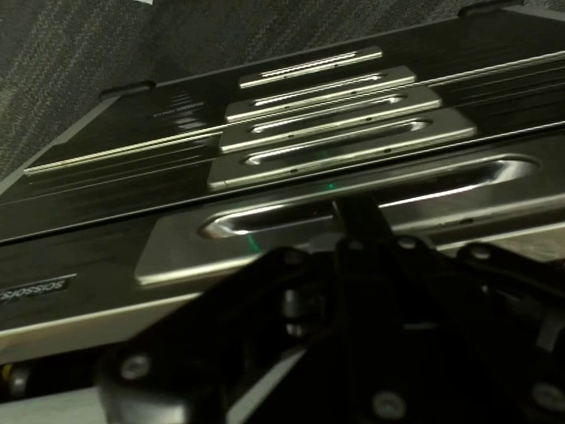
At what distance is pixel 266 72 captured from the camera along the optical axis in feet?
2.107

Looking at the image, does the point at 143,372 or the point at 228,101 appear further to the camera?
the point at 228,101

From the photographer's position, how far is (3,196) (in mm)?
422

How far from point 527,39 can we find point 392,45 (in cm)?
18.2

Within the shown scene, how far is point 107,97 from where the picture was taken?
0.777 m

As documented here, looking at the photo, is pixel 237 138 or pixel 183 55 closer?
pixel 237 138

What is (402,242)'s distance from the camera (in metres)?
0.134

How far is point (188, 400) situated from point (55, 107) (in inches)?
41.03

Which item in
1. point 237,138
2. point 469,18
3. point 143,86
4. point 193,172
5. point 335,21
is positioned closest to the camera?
point 193,172

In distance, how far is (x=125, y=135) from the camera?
0.514m

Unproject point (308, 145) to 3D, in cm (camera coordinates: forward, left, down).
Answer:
(35.7, -2.1, -5.5)

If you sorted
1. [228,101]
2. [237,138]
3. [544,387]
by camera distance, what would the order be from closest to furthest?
[544,387] < [237,138] < [228,101]

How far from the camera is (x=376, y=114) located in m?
0.381

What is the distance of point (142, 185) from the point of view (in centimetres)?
36.7

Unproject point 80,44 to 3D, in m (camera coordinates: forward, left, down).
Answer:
(0.894, 0.414, -0.344)

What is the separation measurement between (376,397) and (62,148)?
1.764 ft

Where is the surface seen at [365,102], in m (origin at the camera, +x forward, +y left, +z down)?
(0.416, -0.081, -0.108)

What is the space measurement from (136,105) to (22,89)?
44.5cm

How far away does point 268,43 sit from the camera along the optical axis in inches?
34.92

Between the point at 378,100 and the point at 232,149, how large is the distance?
15.0 cm

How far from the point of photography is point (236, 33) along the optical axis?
0.877 meters

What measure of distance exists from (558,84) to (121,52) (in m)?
0.822

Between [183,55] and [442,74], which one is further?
[183,55]
